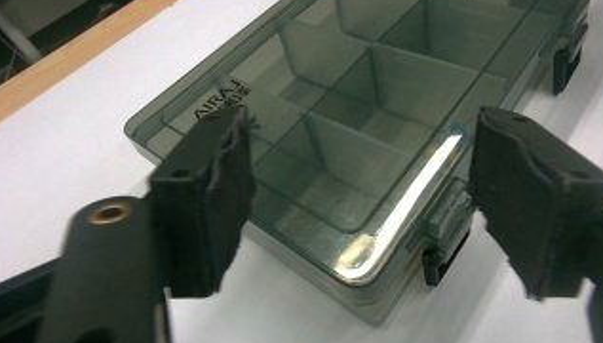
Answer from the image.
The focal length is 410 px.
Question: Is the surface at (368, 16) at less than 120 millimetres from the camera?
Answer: no

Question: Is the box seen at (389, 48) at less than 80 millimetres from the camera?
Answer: no

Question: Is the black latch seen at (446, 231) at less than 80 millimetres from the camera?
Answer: no

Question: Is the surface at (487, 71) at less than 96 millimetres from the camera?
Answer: no

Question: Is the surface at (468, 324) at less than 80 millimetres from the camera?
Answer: no

